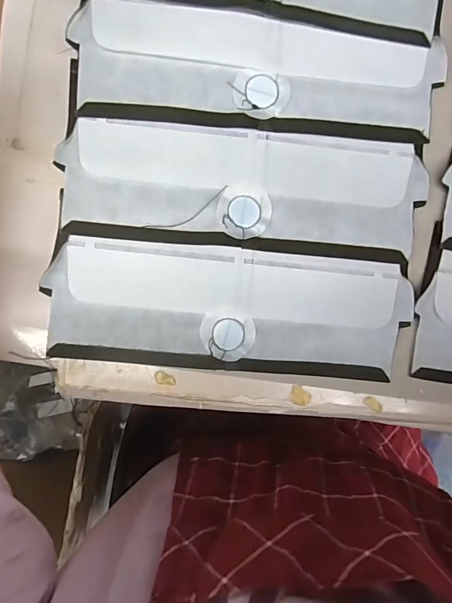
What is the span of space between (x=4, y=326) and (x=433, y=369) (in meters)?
0.31

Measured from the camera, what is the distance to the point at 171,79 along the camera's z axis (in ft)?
0.83

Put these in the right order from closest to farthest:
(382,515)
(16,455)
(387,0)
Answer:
(382,515) < (387,0) < (16,455)

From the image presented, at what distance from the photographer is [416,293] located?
0.27 meters

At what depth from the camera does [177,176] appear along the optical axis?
0.26m

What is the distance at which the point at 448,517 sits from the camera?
261mm

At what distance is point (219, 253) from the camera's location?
0.26 m

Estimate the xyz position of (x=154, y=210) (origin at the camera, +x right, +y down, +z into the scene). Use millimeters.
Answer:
(-47, -60, 257)

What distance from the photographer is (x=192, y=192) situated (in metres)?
0.26

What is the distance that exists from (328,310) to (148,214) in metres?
0.14

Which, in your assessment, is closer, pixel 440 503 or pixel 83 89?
pixel 83 89

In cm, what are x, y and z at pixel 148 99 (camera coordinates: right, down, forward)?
(-5.0, -12.9, 25.1)

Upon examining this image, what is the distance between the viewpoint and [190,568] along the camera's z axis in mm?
212

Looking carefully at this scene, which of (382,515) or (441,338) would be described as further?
(441,338)

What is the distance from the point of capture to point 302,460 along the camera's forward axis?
0.30 metres

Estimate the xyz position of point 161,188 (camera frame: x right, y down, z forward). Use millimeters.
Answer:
(-42, -74, 257)

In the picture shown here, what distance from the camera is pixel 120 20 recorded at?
0.808 ft

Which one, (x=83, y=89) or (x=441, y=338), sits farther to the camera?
(x=441, y=338)

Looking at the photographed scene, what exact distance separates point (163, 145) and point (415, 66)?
0.18 meters

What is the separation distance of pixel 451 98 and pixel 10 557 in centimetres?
37.9

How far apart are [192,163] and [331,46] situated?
0.12 meters

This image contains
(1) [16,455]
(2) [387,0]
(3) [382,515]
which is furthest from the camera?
(1) [16,455]

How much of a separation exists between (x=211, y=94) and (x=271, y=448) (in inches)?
10.49
